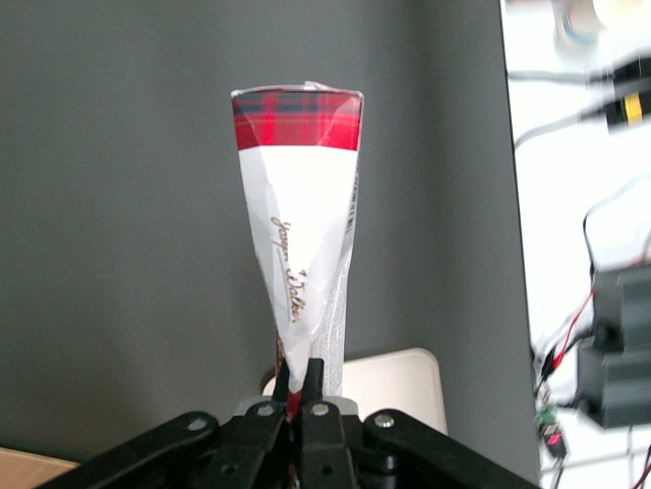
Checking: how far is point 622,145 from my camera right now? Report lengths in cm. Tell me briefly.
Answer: Measured from the camera, point 622,145 is 58.7cm away.
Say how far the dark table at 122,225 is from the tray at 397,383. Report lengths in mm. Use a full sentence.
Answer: The straight-line distance between the dark table at 122,225 and the tray at 397,383 is 464mm.
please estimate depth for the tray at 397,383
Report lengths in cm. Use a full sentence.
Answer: The camera sees the tray at 397,383 at a depth of 60.6cm.
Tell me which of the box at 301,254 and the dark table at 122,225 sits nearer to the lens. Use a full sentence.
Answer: Of the dark table at 122,225 and the box at 301,254, the one nearer the lens is the box.
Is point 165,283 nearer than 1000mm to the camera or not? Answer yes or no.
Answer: Yes.
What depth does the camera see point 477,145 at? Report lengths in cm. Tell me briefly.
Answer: The camera sees point 477,145 at a depth of 57.3cm.
